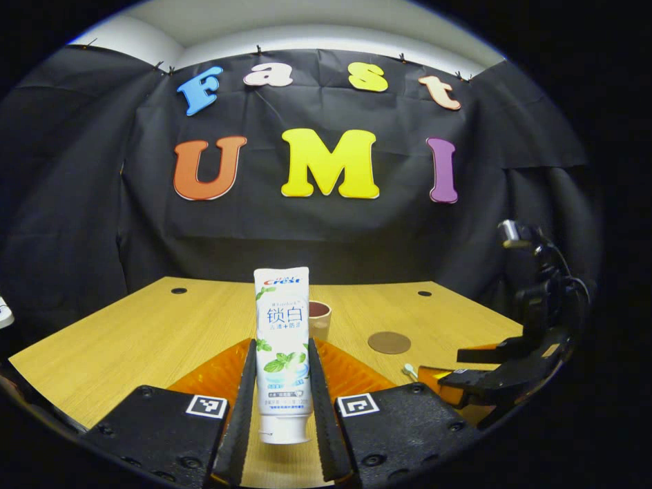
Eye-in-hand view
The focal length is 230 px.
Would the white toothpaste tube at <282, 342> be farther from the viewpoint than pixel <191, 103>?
no
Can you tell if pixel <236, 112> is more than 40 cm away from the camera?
yes
